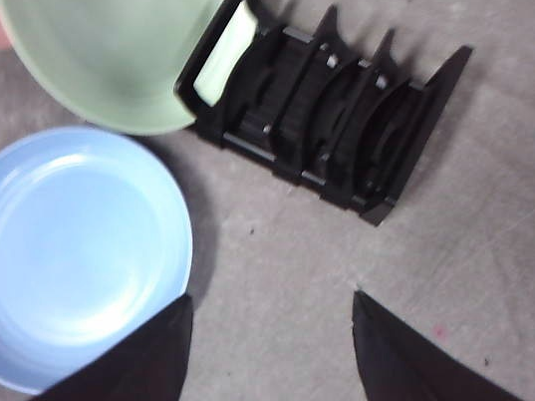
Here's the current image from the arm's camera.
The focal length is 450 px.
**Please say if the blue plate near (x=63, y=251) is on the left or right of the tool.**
Left, no doubt.

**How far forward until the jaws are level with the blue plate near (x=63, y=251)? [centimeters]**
21.9cm from the fingertips.

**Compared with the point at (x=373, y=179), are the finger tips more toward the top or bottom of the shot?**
The finger tips are closer to the bottom edge than the point at (x=373, y=179).

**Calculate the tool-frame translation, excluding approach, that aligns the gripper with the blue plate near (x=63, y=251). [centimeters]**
It's 16.6cm left and 9.8cm down in the gripper's frame.

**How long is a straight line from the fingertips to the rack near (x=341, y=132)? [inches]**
I estimate 7.4in.

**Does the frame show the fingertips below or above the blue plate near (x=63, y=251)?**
In the frame, the fingertips are below the blue plate near (x=63, y=251).

